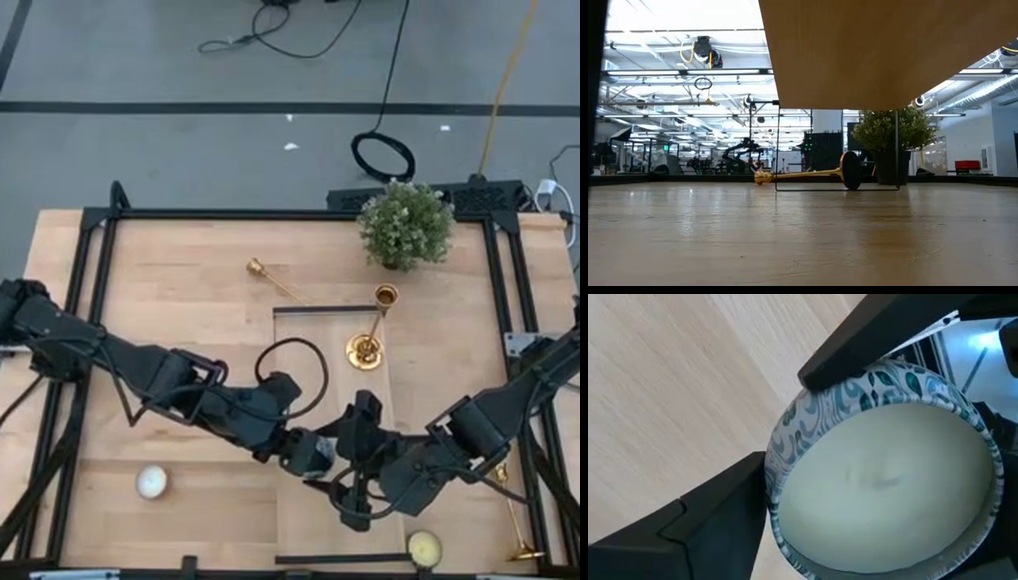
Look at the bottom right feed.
(1) How much distance separates the camera from the round candle bowl at [882, 487]?
(A) 96 mm (B) 165 mm
Solution: A
(2) State the lateral offset of the round candle bowl at [882, 487] with respect to the gripper tips.
Solution: 2 mm to the right
